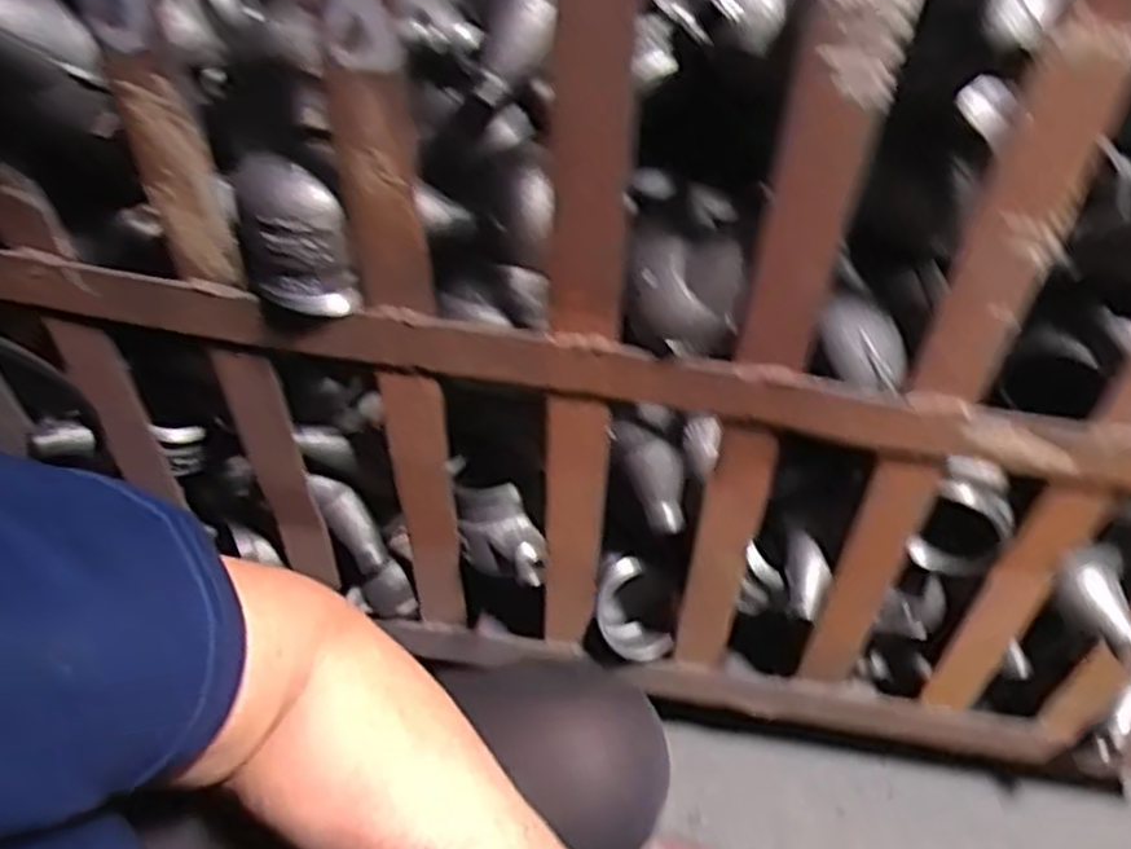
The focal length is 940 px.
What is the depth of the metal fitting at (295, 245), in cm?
52.4
